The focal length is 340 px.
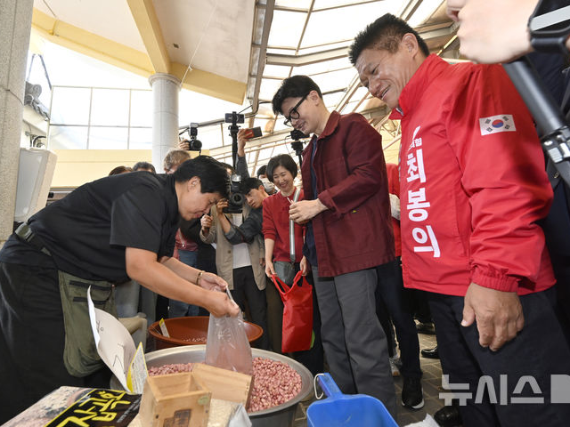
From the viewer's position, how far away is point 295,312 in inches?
70.2

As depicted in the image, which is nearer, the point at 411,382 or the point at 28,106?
the point at 411,382

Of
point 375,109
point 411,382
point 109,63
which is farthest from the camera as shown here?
point 375,109

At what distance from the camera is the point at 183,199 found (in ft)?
4.12

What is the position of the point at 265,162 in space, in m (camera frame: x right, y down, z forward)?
(-0.62, -1.64, 10.77)

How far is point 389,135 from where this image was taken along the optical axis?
8812mm

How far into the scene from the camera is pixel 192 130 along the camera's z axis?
3.12m

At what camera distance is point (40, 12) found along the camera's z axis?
201 inches

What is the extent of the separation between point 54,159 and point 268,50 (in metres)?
3.54

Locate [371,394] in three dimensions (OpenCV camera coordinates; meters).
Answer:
(0.32, 0.66, 1.24)

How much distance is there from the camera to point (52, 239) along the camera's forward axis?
1.11 metres

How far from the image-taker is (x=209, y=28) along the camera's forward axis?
4.56m

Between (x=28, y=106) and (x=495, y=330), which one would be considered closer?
(x=495, y=330)

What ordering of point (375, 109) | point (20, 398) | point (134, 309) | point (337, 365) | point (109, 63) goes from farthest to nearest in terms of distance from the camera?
1. point (375, 109)
2. point (109, 63)
3. point (134, 309)
4. point (337, 365)
5. point (20, 398)

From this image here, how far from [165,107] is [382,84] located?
472cm

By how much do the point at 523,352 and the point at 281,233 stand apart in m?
1.66

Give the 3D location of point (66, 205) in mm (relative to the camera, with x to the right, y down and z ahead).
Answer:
(-762, -26, 1145)

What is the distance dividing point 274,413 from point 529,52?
0.91 meters

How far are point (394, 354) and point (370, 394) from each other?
1.29m

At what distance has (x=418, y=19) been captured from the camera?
441cm

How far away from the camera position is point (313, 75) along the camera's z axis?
5371 millimetres

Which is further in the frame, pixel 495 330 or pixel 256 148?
pixel 256 148

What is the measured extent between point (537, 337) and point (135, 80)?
8627mm
